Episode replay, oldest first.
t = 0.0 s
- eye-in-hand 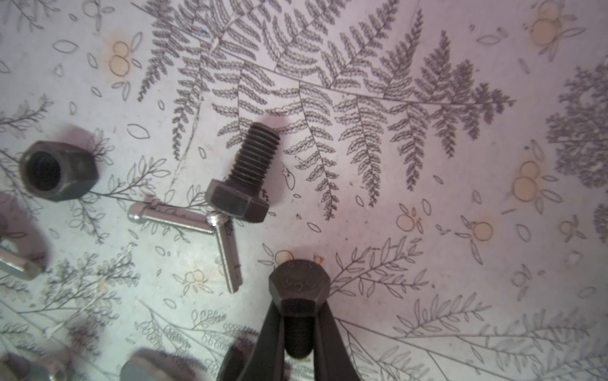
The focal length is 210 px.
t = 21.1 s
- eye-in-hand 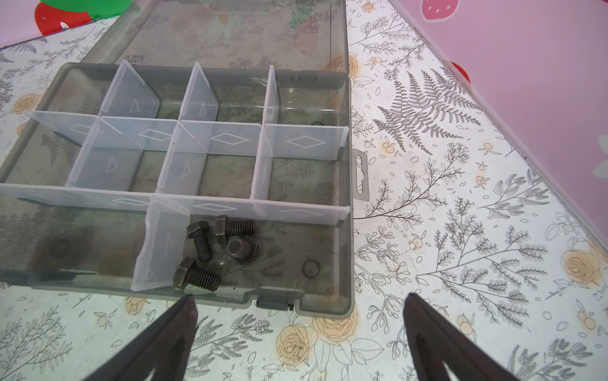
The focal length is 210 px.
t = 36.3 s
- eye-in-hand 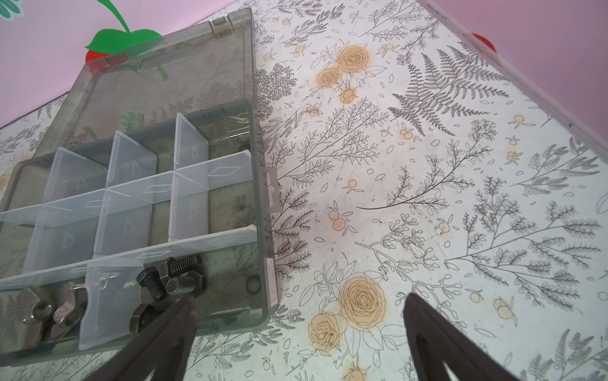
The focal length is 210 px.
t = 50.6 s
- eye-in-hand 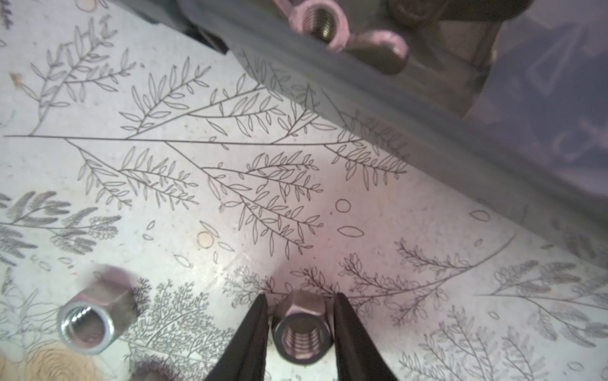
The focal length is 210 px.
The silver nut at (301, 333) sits 0.096 m from the camera.
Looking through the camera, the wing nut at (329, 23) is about 0.070 m away.
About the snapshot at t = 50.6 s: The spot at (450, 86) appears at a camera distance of 0.087 m.
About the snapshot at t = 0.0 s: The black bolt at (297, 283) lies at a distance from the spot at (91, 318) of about 0.104 m.
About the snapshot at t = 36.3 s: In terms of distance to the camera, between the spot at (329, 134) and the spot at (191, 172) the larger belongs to the spot at (329, 134).
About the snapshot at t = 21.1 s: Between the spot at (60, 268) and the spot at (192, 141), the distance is 0.165 m.
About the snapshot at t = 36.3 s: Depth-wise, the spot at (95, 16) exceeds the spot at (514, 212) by 0.149 m.
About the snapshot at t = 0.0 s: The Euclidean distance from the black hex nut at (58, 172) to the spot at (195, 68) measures 0.073 m.
